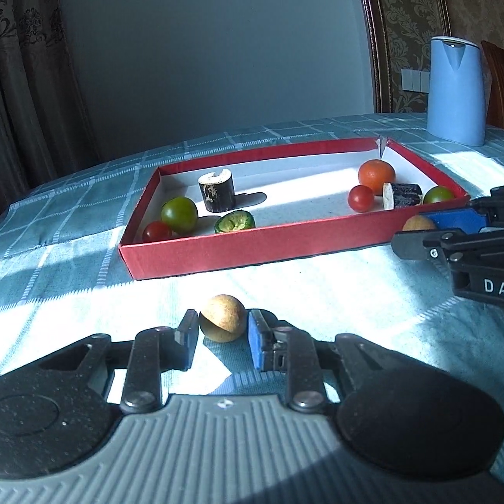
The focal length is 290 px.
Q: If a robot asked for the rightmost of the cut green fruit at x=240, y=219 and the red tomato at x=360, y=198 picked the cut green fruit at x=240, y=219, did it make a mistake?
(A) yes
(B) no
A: A
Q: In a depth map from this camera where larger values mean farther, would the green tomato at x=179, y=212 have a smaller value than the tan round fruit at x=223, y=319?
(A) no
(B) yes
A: A
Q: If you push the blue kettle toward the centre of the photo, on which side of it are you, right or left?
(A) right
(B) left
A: A
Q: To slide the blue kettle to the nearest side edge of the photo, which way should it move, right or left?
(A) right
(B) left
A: A
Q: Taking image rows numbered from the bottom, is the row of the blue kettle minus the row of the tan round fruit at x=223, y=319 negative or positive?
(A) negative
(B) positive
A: B
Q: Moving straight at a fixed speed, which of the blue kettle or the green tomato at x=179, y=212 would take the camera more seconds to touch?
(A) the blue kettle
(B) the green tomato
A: A
